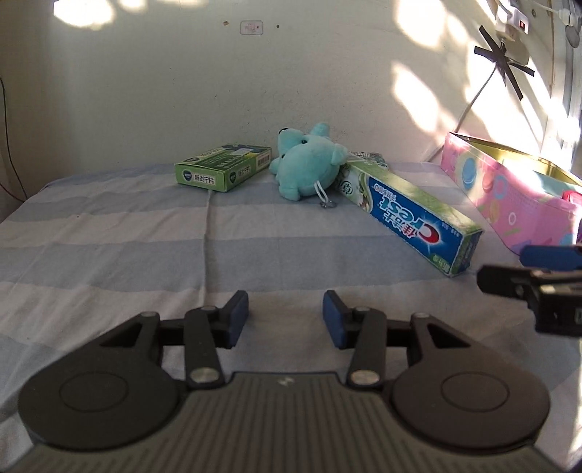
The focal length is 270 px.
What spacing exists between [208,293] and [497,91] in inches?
25.05

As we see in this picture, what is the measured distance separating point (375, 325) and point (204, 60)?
0.41 metres

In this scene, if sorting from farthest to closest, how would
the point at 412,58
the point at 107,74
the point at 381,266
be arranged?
the point at 412,58 > the point at 107,74 > the point at 381,266

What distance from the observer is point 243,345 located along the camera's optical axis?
0.461 ft

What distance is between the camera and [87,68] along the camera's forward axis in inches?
11.68

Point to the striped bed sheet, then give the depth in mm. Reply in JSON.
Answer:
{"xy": [109, 247], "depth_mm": 211}

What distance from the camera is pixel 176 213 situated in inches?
10.40

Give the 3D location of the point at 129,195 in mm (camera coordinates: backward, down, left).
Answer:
(-306, -50, 198)

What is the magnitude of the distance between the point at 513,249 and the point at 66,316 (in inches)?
15.68

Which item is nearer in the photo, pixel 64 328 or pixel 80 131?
pixel 64 328

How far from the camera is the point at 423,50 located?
34.2 centimetres

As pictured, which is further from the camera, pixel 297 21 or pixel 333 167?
pixel 297 21

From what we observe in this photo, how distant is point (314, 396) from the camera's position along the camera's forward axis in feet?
0.18

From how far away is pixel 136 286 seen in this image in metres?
0.17

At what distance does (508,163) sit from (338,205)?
0.44 metres

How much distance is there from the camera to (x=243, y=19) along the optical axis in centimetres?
30.4

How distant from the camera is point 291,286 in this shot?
181 millimetres

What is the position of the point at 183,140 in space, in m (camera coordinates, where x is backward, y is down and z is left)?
(-0.401, -0.151, 0.163)
